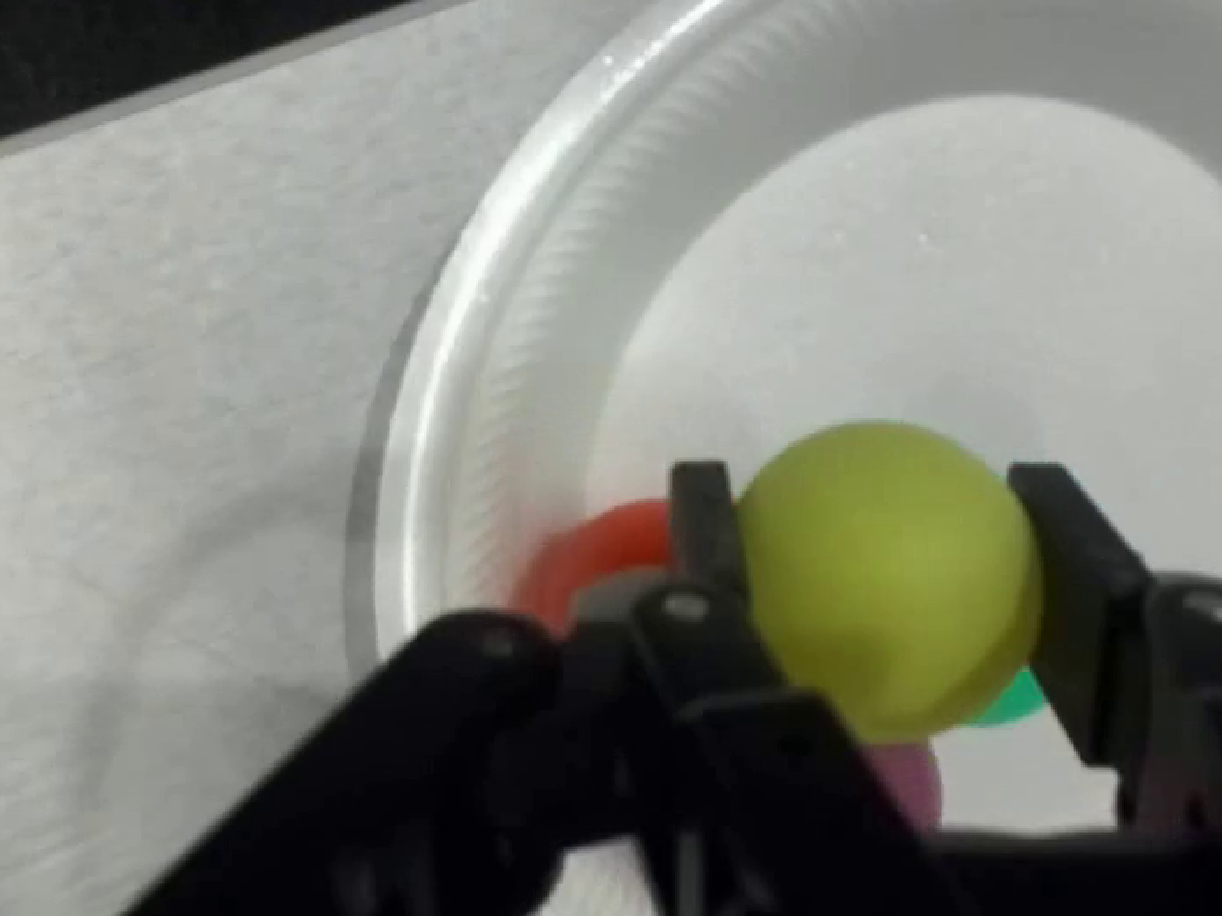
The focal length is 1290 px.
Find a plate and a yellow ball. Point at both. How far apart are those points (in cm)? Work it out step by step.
Plate: at (989, 255), depth: about 23.6 cm
Yellow ball: at (892, 579), depth: about 14.8 cm
Offset in the image plane: about 5.8 cm
Depth offset = 23.6 - 14.8 = 8.8 cm
Straight-line distance = sqrt(offset in the image plane^2 + depth offset^2) = sqrt(5.8^2 + 8.8^2) = 10.5 cm
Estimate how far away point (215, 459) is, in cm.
21.5
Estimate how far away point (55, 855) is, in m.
0.219
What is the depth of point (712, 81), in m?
0.202
